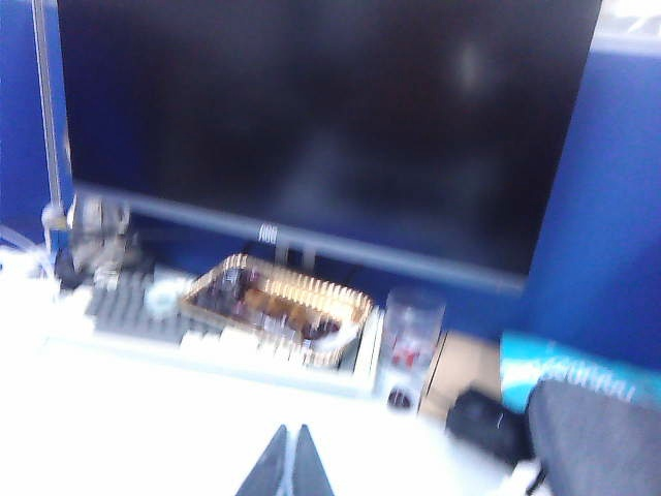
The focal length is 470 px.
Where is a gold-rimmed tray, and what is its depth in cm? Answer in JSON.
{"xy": [277, 295], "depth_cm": 66.3}
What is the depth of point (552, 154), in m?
0.465
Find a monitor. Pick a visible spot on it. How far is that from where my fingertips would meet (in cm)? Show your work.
Where the fingertips would meet: pixel (292, 429), depth ≈ 9.6 cm
Monitor: pixel (331, 134), depth ≈ 52.7 cm
Ahead = object depth - fingertip depth = 52.7 - 9.6 = 43.1 cm
Right of the fingertips ≈ 0.3 cm
Down from the fingertips ≈ -16.2 cm
Straight-line distance = √(ahead² + right² + down²) = √(43.1² + 0.3² + (-16.2)²) = 46.0 cm
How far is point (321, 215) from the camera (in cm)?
56.5
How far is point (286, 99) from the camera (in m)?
0.528
